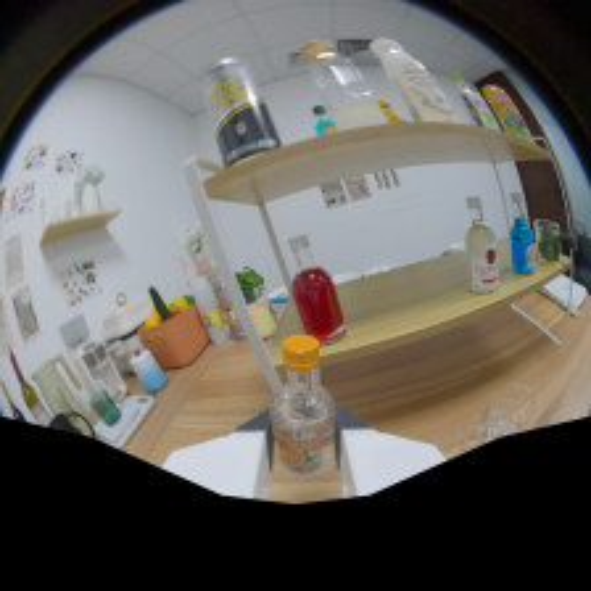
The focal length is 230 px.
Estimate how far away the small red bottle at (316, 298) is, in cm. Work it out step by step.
Actual size ≈ 9.6 cm
Opposite edges: (296, 238), (330, 340)
Size in pixels = √((330 − 296)² + (340 − 238)²) = 108 px
Distance = focal length × actual size / size in pixels = 230 × 9.6 / 108 = 20.4 cm
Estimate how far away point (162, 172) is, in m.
1.174
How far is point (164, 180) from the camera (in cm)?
120.1
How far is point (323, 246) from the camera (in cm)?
196.7
